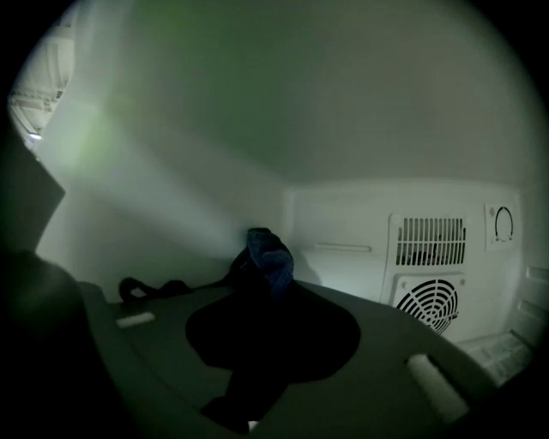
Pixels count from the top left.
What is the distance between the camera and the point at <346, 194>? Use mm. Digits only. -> 126
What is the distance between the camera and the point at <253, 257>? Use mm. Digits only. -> 105
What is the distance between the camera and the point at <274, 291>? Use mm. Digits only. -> 89
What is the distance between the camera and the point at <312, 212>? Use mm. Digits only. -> 144
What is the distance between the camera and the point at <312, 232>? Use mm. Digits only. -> 143
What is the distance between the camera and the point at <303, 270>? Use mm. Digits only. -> 145
